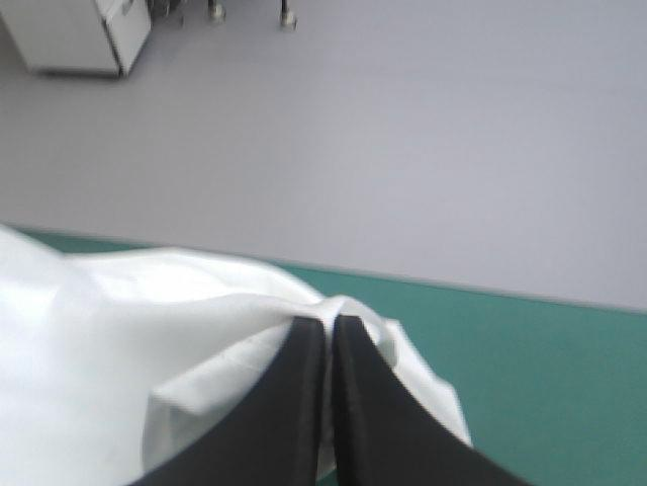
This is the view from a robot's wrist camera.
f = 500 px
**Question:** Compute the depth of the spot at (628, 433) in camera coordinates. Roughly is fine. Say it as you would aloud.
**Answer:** seventeen inches

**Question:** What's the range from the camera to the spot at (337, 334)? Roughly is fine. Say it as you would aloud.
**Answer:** four inches

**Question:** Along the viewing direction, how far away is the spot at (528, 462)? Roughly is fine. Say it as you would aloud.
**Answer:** seventeen inches

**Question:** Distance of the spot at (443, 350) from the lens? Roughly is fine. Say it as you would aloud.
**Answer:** nineteen inches

